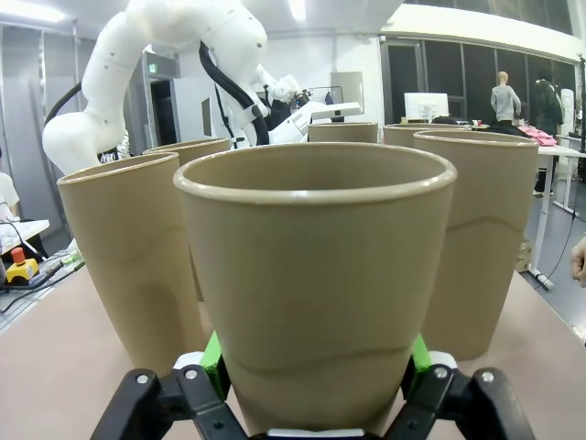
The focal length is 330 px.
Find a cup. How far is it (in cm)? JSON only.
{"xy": [309, 234], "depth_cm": 6.2}
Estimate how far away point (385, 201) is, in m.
0.06
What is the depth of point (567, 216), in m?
2.82
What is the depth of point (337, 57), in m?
5.33
